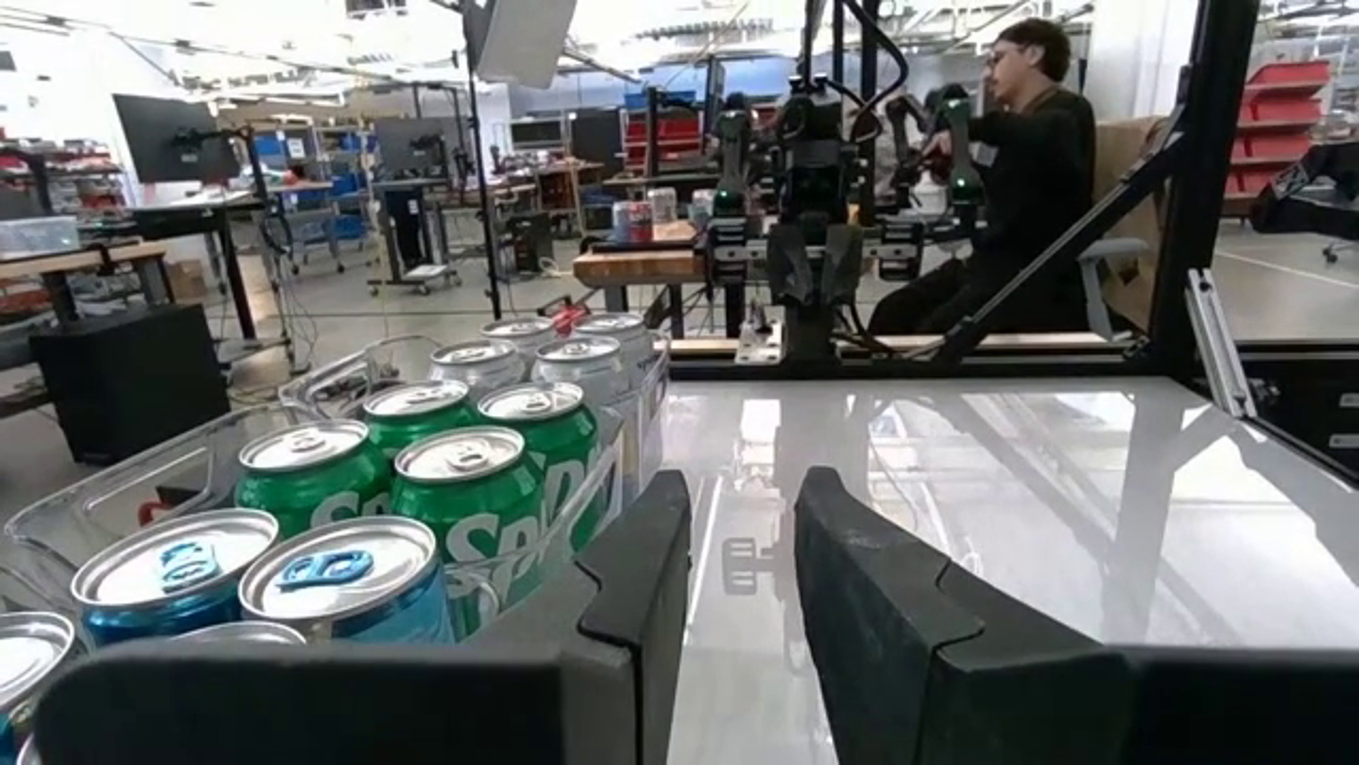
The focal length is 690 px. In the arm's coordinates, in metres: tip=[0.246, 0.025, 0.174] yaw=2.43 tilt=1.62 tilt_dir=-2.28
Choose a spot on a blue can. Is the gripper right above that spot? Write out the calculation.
Blue can: at (153, 587)
Spot straight below the gripper: below the picture
Gap right in the picture ~ -0.163 m
Gap up in the picture ~ 0.064 m
Picture right, in the arm's axes = (cos(yaw), sin(yaw)) = (cos(2.43), sin(2.43)) = (-0.757, 0.653)
Picture up, in the arm's axes = (-sin(yaw), cos(yaw)) = (-0.653, -0.757)
Move = gap right * picture right + gap up * picture up = -0.163 * (-0.757, 0.653) + 0.064 * (-0.653, -0.757) = (0.082, -0.155) m
Target = tip + move = (0.246, 0.025) + (0.082, -0.155) = (0.328, -0.130) m
Length of the move = sqrt(0.082**2 + (-0.155)**2) = 0.175 m
Lined up (within 0.02 m)? 0.175 >= 0.02, so no
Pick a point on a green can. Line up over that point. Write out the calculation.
Green can: at (319, 474)
Spot straight below the gripper: below the picture
Gap right in the picture ~ -0.175 m
Gap up in the picture ~ 0.172 m
Picture right, in the arm's axes = (cos(yaw), sin(yaw)) = (cos(2.43), sin(2.43)) = (-0.757, 0.653)
Picture up, in the arm's axes = (-sin(yaw), cos(yaw)) = (-0.653, -0.757)
Move = gap right * picture right + gap up * picture up = -0.175 * (-0.757, 0.653) + 0.172 * (-0.653, -0.757) = (0.020, -0.244) m
Target = tip + move = (0.246, 0.025) + (0.020, -0.244) = (0.266, -0.219) m
Length of the move = sqrt(0.020**2 + (-0.244)**2) = 0.245 m
Lined up before moving (within 0.02 m)? 0.245 >= 0.02, so no
